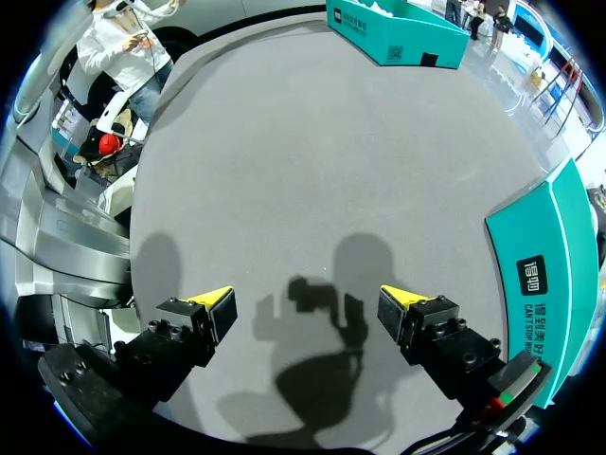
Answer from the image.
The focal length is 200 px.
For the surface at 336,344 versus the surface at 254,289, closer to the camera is the surface at 336,344.
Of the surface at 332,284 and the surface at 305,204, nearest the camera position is the surface at 332,284.
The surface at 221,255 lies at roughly 0.253 m from the camera.
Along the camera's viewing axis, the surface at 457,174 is 0.250 m out.
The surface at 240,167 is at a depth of 0.293 m.
